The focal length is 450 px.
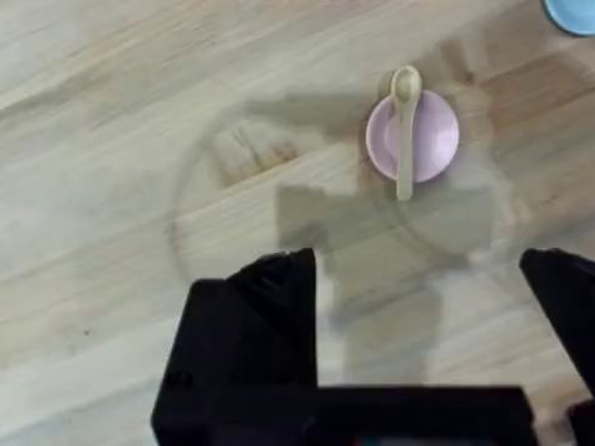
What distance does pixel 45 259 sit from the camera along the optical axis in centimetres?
42.3

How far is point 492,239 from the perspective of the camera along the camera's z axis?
0.405 metres

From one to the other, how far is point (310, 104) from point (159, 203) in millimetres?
161

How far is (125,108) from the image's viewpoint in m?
0.401

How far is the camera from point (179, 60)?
39.4cm

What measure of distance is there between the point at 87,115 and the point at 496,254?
386mm

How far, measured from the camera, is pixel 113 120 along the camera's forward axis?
1.323 ft

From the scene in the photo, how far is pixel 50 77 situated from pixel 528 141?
421 millimetres

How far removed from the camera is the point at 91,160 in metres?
0.409

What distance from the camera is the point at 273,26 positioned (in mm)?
387

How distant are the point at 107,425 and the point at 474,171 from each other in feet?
1.380

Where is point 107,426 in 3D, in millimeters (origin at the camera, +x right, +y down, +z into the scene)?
(-183, 197, 442)

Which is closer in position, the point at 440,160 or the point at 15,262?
the point at 440,160

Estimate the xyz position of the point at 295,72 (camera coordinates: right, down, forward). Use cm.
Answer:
(-0.1, -13.0, 39.2)

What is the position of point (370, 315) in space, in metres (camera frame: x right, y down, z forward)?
(0.068, 0.086, 0.418)

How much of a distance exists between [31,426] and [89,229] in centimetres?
20.4

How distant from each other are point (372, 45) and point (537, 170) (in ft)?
0.602

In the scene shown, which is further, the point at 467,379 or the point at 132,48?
the point at 467,379

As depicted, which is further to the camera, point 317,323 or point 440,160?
point 317,323

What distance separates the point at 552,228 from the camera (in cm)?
40.1

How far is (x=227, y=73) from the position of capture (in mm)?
394
